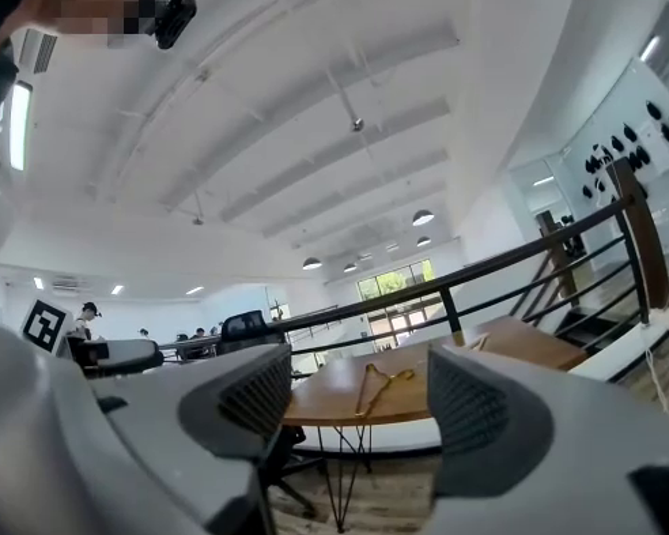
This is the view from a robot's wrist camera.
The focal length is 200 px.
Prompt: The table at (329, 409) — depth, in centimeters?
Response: Roughly 59.1 centimeters

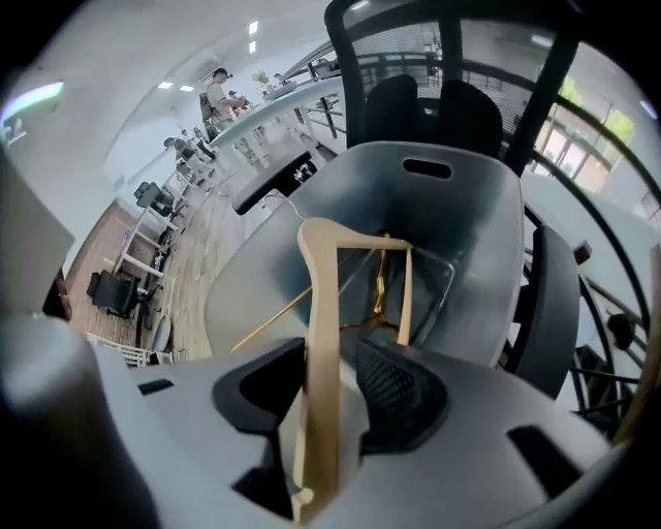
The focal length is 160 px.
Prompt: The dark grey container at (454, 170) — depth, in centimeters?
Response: Roughly 16.7 centimeters

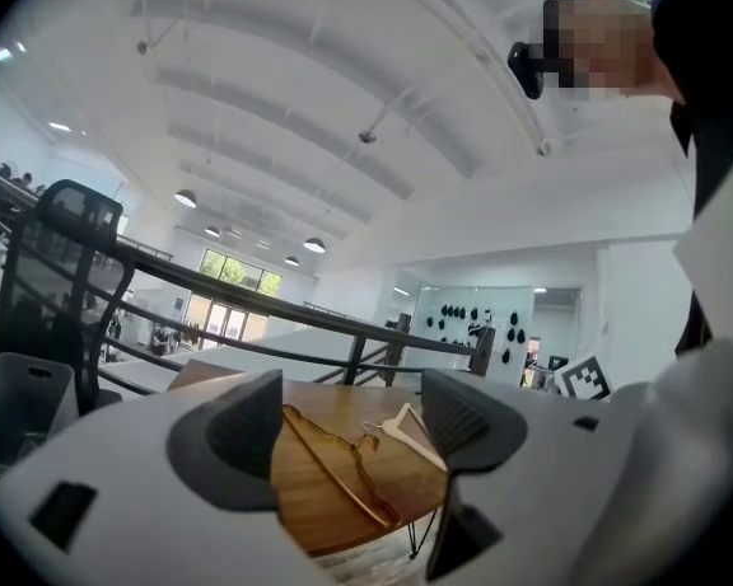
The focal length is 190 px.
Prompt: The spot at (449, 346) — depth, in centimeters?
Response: Roughly 148.5 centimeters

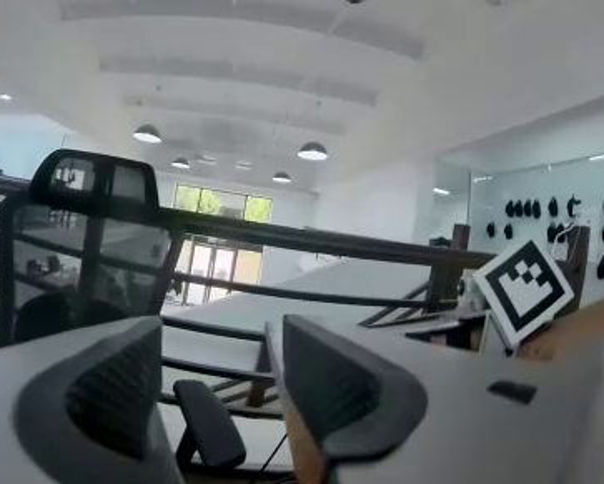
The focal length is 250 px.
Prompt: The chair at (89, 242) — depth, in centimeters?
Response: Roughly 49.1 centimeters

